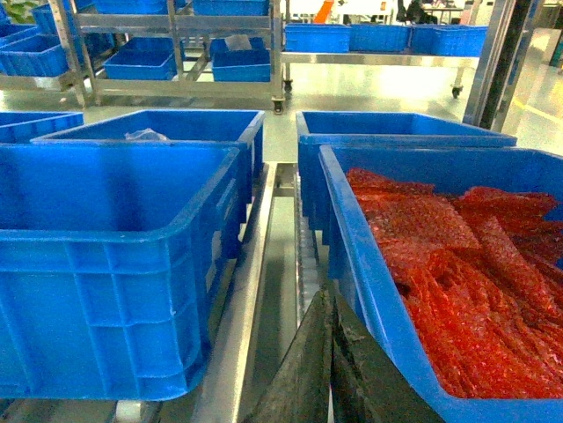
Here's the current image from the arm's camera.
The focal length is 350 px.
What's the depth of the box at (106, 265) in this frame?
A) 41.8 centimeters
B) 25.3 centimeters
B

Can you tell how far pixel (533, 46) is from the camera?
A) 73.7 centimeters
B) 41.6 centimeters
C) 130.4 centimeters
A

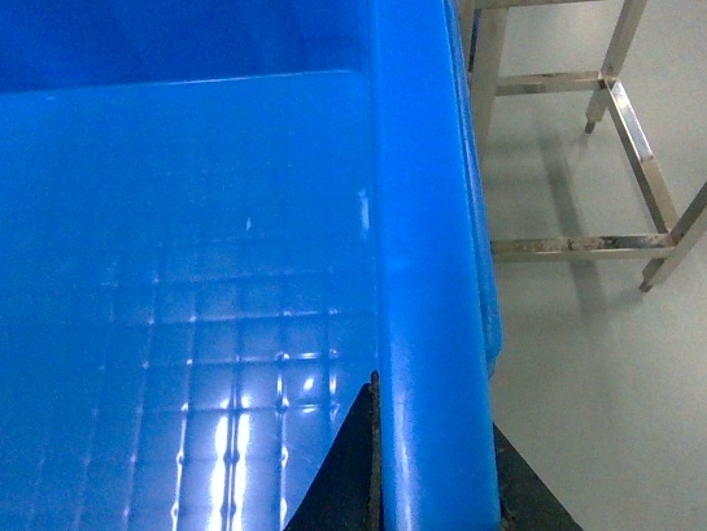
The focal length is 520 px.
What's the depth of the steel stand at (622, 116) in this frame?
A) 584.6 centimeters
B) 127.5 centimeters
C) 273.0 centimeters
B

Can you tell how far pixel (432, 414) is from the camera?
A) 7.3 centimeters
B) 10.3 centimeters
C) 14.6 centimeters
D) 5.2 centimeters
A

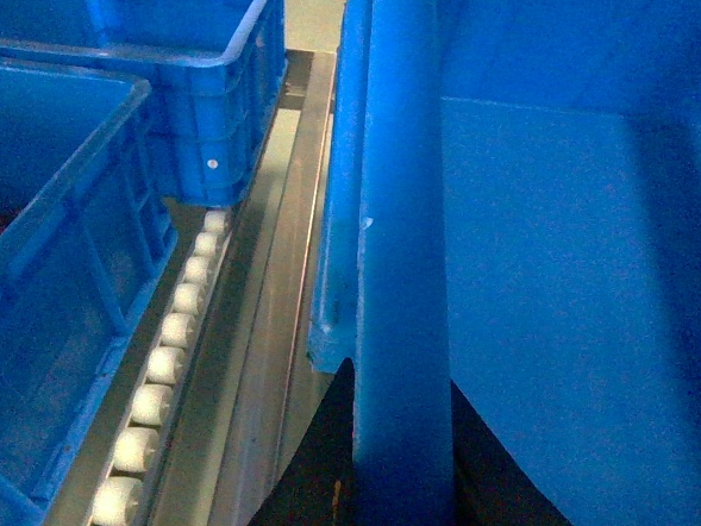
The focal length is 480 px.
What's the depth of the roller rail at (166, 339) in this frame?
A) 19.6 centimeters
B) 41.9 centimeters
B

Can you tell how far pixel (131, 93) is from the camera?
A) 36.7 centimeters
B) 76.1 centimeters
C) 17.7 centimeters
A

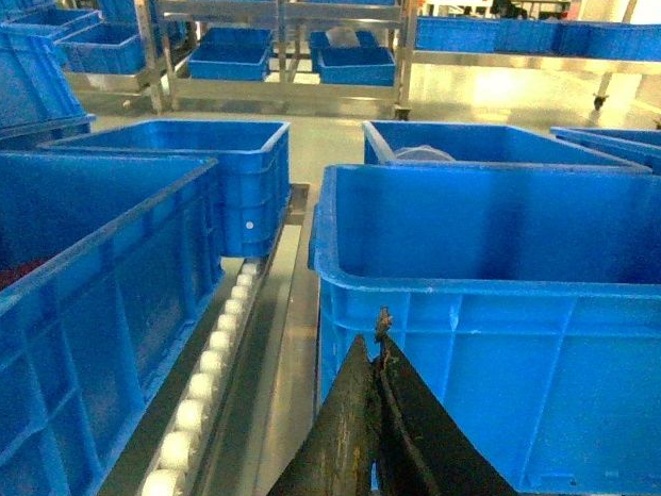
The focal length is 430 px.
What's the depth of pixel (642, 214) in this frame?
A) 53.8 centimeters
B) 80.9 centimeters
A

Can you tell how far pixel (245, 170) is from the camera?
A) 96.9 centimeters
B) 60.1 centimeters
B

